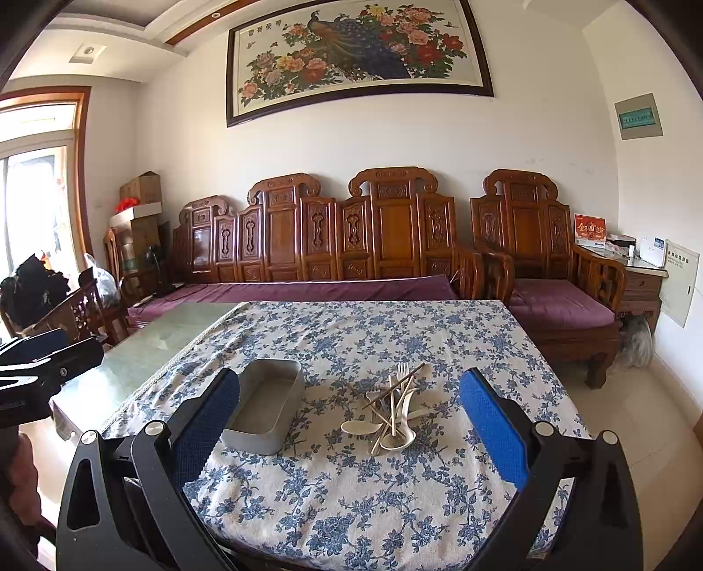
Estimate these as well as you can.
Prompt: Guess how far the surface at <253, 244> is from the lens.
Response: About 1.72 meters.

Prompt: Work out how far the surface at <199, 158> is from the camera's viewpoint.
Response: About 1.68 meters.

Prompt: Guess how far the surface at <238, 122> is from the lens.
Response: About 1.52 meters.

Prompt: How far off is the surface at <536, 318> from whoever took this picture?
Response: About 0.89 meters.

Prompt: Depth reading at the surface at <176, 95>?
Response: About 1.50 meters.

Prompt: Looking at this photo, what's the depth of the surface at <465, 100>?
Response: About 1.22 meters.

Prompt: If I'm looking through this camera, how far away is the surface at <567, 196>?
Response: About 1.24 meters.

